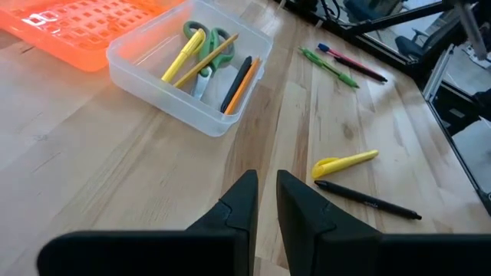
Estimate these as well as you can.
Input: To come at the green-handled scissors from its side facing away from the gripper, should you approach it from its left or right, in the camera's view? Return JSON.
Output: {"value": "left"}
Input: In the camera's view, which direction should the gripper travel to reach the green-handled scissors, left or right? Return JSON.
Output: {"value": "left"}
